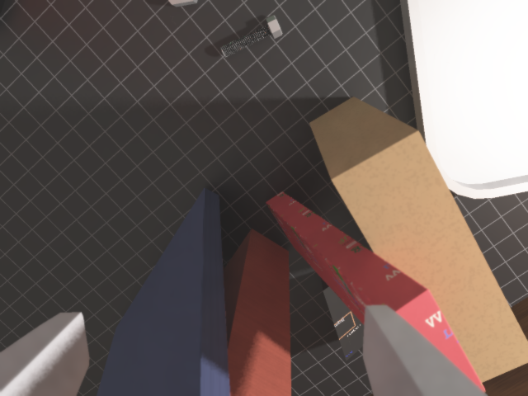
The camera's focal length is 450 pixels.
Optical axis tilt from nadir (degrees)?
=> 17 deg
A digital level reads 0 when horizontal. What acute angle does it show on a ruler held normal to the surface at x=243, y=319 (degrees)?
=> 0 deg
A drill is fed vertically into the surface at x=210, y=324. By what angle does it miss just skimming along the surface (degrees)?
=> 0 deg
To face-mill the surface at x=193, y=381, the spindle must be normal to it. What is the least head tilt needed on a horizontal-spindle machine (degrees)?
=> 11 deg
